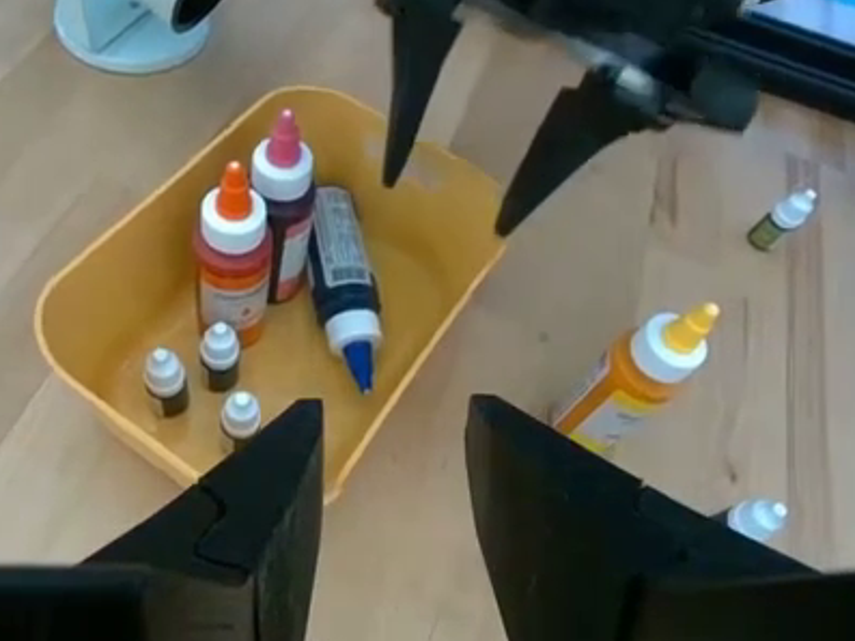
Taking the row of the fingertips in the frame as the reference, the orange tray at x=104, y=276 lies above it.
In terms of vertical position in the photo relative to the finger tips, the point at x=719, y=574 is further down.
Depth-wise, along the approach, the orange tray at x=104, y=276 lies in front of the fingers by 7.2 inches.
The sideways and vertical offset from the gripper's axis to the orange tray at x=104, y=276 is 4.3 inches left and 1.2 inches down.
